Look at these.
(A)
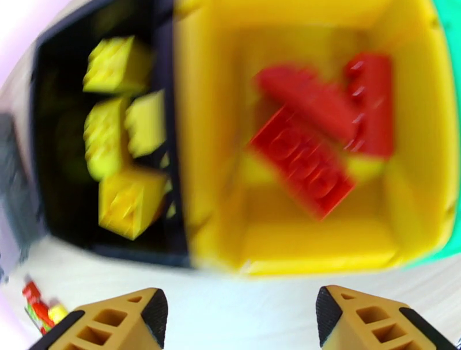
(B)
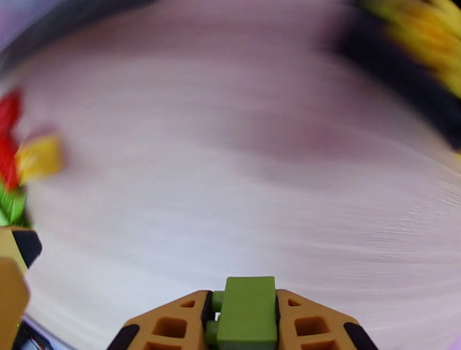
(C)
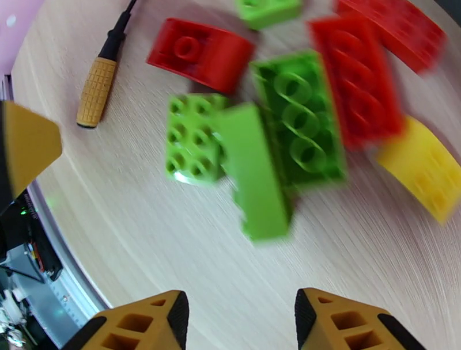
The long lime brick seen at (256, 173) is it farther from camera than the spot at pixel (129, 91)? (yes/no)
no
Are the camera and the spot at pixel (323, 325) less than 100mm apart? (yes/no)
yes
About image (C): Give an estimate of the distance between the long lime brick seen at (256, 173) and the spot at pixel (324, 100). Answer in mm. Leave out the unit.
46
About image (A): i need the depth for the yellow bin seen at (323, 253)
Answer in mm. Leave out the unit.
129
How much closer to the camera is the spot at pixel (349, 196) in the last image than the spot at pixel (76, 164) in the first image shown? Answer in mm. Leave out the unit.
26
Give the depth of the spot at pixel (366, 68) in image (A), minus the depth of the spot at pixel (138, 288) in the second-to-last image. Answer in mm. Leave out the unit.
-75
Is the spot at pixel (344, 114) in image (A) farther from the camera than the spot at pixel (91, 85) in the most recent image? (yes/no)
no
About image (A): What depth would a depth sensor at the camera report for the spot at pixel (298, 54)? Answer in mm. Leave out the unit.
142
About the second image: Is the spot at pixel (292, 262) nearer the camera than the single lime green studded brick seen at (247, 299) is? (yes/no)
no
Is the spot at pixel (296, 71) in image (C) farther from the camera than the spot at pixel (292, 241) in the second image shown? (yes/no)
no
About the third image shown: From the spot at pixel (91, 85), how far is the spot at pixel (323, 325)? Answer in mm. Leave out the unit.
194
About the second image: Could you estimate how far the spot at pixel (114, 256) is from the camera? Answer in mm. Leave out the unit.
181
